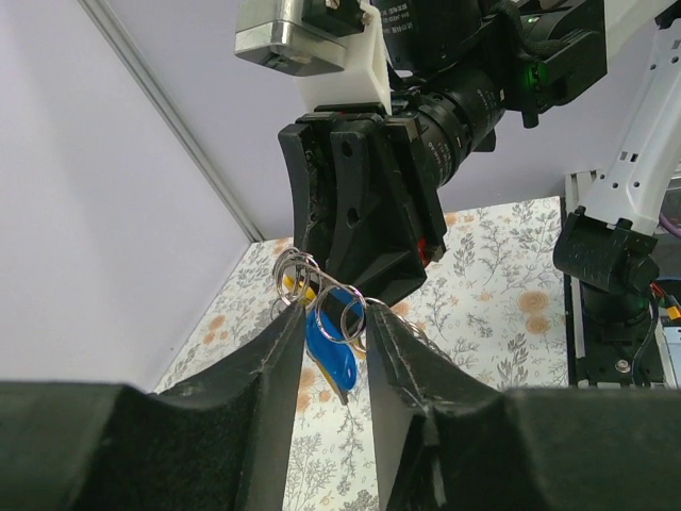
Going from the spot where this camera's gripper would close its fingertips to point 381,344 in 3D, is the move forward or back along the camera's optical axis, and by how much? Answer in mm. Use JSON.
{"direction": "back", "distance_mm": 47}

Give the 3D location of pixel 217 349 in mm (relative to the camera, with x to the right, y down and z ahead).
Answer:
(-242, 170, 795)

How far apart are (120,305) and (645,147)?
82.5 centimetres

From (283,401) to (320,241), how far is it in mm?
141

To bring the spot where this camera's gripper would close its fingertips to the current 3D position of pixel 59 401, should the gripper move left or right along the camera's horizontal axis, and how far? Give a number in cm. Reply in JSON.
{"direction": "left", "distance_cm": 1.9}

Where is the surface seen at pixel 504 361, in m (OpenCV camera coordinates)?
(0.205, 0.127, 0.523)

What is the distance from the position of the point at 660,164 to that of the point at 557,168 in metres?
0.366

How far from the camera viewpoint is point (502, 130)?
0.720m

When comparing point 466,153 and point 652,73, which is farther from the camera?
point 652,73

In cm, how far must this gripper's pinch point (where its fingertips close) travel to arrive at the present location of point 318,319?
3.4

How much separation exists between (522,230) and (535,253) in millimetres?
61

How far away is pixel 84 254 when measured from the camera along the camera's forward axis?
72.3 cm

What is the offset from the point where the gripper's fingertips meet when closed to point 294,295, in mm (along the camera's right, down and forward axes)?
(-18, -3, 37)

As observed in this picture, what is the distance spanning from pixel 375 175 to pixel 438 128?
64mm

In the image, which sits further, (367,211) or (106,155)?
(106,155)

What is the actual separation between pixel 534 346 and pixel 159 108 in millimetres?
850

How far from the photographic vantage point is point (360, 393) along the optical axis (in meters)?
0.582

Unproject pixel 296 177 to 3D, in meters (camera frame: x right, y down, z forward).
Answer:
(-0.025, -0.046, 0.225)

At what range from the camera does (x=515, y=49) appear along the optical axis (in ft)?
0.825

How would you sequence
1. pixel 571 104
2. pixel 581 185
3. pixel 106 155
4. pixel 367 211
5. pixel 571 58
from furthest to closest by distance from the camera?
pixel 106 155, pixel 581 185, pixel 571 104, pixel 571 58, pixel 367 211

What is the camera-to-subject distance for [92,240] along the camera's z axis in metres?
0.736

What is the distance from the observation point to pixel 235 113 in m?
0.856

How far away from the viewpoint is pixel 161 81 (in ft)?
2.810

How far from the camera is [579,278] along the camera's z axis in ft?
1.458

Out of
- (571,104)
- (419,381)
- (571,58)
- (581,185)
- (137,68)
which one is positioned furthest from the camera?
(137,68)

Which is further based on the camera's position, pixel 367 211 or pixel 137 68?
pixel 137 68

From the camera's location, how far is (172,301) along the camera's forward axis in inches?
34.19
